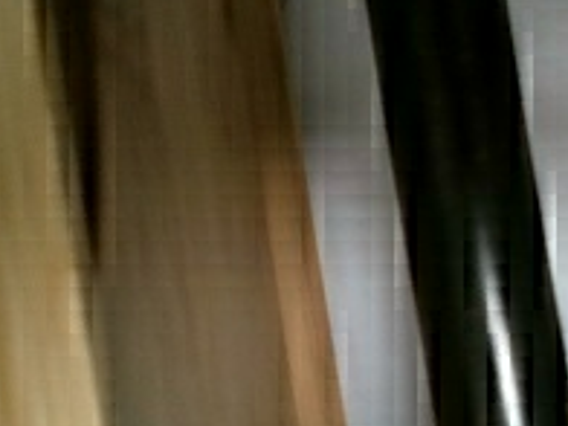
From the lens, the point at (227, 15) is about 19.1 centimeters away.
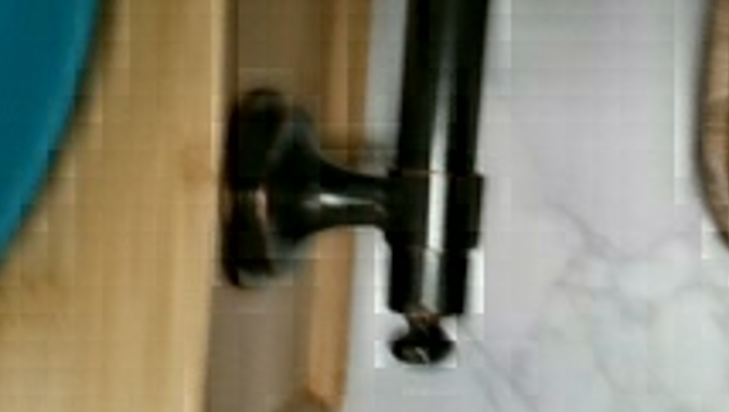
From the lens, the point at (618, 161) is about 33.2 centimeters away.
